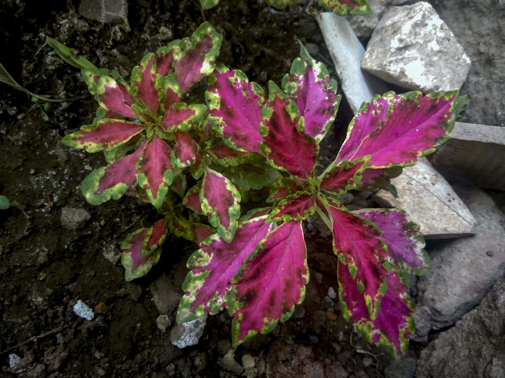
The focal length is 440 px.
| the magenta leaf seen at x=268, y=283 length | 0.08 metres |
